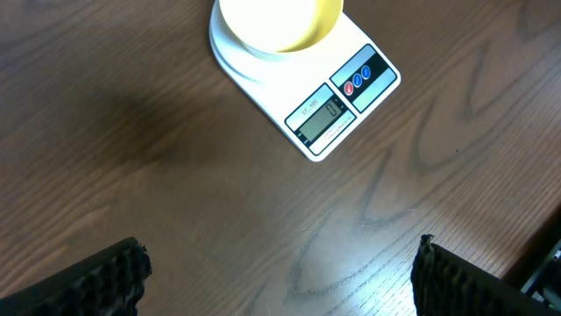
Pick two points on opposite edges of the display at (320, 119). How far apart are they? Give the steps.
Physical size ≈ 5.2 cm
Endpoints: (304, 134), (337, 105)
Size in pixels = √((337 - 304)² + (134 - 105)²) = 44 px
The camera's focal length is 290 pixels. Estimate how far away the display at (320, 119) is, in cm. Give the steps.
Depth = focal length · physical size / size in pixels = 290 · 5.2 / 44 = 34.3 cm
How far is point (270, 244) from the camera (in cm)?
32.3
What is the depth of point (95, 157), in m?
0.325
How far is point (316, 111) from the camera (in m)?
0.325
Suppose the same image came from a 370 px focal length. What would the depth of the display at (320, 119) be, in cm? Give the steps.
Depth = focal length · physical size / size in pixels = 370 · 5.2 / 44 = 43.7 cm
